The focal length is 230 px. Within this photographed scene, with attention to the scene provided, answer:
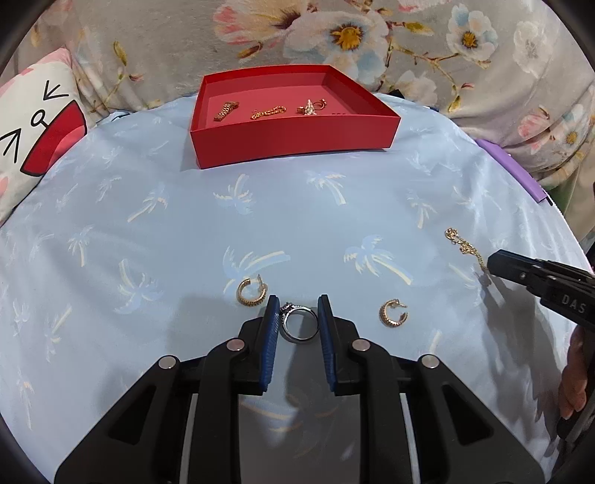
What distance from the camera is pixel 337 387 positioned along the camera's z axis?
2.51 inches

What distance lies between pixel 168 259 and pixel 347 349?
5.24 inches

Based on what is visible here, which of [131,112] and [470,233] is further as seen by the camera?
[131,112]

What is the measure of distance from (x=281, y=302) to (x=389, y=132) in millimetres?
241

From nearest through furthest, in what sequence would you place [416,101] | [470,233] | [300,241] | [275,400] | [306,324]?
[275,400] < [306,324] < [300,241] < [470,233] < [416,101]

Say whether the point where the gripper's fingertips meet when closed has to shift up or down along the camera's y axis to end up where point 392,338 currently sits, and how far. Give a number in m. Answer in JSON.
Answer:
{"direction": "down", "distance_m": 0.024}

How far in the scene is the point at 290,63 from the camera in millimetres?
374

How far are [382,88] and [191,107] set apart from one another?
1.401 feet

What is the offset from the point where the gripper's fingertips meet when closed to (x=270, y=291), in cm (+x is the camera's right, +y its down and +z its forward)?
(-1.6, -0.4, 0.8)

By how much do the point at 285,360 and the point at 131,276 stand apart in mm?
121

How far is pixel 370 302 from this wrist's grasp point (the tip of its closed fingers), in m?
0.047

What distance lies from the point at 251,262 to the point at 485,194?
343 mm

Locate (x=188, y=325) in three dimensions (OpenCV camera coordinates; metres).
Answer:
(-0.064, 0.049, 0.117)

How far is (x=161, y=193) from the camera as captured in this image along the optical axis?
7.61 inches

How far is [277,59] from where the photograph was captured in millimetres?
362

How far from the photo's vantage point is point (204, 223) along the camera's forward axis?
17.1cm

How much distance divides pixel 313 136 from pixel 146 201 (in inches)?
7.31

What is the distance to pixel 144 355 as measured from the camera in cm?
9.9

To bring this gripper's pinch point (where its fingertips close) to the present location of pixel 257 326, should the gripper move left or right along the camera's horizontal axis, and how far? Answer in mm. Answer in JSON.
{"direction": "left", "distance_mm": 17}

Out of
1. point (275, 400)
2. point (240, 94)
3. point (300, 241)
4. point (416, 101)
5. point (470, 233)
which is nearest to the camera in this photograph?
point (275, 400)

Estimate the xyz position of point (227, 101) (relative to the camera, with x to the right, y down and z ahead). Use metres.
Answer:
(-0.121, -0.242, 0.330)

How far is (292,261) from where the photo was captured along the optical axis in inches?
6.11

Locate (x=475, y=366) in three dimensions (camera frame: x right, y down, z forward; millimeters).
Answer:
(123, 86, 103)

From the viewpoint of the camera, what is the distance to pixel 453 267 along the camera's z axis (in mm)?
161

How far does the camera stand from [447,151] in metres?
0.323

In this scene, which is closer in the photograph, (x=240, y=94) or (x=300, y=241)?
(x=300, y=241)

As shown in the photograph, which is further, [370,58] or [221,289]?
[370,58]
